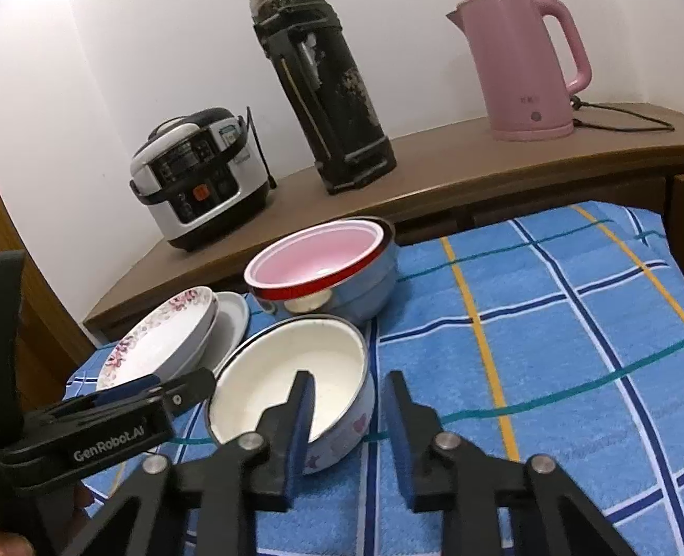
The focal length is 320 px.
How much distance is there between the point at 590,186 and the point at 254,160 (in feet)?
1.62

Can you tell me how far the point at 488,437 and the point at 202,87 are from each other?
0.84m

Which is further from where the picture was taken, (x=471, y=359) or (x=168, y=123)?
(x=168, y=123)

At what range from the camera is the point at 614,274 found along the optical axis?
0.606 ft

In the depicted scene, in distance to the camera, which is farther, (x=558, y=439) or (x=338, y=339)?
(x=338, y=339)

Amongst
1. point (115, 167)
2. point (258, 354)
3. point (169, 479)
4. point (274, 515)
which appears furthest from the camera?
point (115, 167)

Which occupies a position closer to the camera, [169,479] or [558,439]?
[169,479]

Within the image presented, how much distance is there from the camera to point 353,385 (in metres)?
0.18

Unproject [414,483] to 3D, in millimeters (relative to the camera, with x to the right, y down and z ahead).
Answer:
(17, 48, 63)

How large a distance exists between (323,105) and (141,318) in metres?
0.44

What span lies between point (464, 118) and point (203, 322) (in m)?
0.66

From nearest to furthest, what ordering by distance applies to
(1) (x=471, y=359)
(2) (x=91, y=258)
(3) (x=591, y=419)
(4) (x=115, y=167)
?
(3) (x=591, y=419), (1) (x=471, y=359), (2) (x=91, y=258), (4) (x=115, y=167)

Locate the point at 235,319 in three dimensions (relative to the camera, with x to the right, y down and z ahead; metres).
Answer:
(-0.118, 0.045, 0.338)

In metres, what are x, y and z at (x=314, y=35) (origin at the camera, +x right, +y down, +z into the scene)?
(-0.035, -0.309, 0.321)

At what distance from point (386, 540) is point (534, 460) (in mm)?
99

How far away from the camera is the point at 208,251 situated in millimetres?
453

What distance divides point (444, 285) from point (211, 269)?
302 millimetres

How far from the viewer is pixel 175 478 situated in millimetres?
62

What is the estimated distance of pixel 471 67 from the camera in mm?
550

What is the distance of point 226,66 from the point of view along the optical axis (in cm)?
59.3

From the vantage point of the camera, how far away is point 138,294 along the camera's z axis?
17.60 inches

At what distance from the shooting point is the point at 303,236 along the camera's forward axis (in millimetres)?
307

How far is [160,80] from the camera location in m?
0.60
